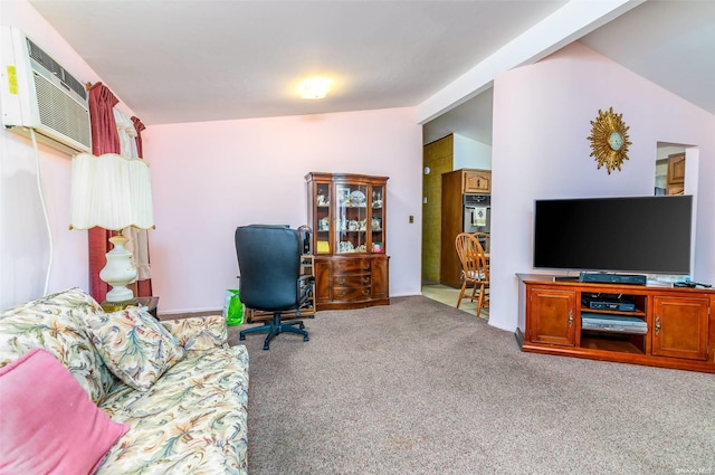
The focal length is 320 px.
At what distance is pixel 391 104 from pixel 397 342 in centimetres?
322

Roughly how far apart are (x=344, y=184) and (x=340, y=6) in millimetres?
2101

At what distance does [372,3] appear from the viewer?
86.1 inches

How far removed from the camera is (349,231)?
4160 mm

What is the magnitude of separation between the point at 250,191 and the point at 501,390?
11.4 ft

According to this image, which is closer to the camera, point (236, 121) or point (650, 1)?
point (650, 1)

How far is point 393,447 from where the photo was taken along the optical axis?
1549mm

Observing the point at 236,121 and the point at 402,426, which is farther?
the point at 236,121

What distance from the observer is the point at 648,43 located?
9.36 feet

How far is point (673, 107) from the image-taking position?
11.1 ft

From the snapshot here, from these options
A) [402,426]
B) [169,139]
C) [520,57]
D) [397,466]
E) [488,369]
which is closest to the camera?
[397,466]

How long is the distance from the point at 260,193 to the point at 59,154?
2.26 meters

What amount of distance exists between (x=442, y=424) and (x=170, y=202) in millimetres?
3754

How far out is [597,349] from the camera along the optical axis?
257 centimetres

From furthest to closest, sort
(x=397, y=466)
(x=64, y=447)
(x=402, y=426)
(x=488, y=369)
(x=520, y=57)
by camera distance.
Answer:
(x=520, y=57)
(x=488, y=369)
(x=402, y=426)
(x=397, y=466)
(x=64, y=447)

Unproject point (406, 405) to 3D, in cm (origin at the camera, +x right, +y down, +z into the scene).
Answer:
(29, 101, 191)

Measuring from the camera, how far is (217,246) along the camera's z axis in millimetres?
4004

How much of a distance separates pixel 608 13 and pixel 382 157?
2801 millimetres

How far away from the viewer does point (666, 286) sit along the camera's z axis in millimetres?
2402

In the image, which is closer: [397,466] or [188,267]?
[397,466]

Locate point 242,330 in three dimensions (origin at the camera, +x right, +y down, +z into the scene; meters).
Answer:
(-1.14, 0.92, 3.16)

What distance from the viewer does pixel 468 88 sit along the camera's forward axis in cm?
357

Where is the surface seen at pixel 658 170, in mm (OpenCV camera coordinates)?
(4813, -1072, 5070)
